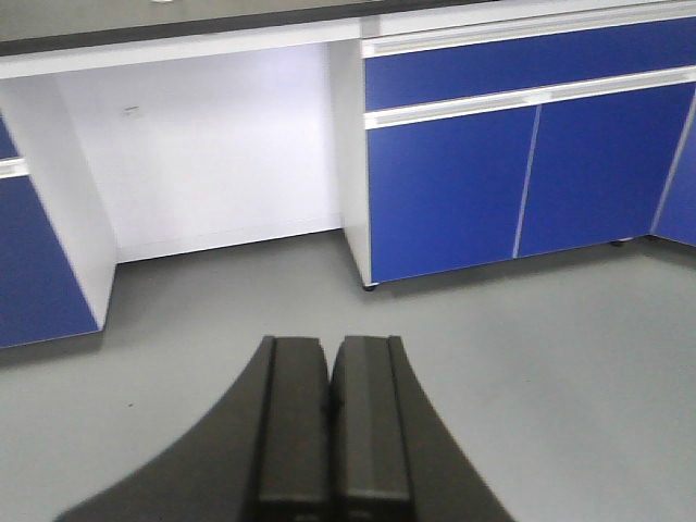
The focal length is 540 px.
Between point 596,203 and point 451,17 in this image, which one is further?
point 596,203

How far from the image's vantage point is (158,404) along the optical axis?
1199mm

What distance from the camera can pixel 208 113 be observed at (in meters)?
1.32

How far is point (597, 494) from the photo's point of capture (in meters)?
0.97

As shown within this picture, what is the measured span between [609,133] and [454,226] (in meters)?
0.39

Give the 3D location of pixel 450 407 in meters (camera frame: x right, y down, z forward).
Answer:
(0.245, 0.364, 1.150)

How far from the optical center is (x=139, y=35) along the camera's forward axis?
99.8 cm

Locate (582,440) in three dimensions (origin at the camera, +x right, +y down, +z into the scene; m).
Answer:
(0.485, 0.402, 1.065)

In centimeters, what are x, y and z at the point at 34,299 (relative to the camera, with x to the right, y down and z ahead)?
(-63.9, 13.3, 114.7)

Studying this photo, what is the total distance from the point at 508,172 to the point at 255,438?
1.20 m

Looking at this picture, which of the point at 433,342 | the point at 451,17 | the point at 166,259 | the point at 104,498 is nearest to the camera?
the point at 104,498

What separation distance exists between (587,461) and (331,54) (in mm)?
1005

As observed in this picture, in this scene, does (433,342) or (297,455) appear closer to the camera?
(297,455)

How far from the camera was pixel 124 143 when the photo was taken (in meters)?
1.31

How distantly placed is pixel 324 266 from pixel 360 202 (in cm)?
37.7

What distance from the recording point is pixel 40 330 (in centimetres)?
120.5

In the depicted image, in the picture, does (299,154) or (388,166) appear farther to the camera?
(299,154)

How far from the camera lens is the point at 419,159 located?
1.13 metres

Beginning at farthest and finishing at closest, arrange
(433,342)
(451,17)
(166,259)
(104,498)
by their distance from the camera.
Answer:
(166,259), (433,342), (451,17), (104,498)

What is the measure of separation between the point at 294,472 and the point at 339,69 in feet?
3.83

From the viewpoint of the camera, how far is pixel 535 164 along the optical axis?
1210 mm

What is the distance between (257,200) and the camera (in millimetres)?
1483

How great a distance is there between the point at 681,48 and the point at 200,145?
3.597 ft
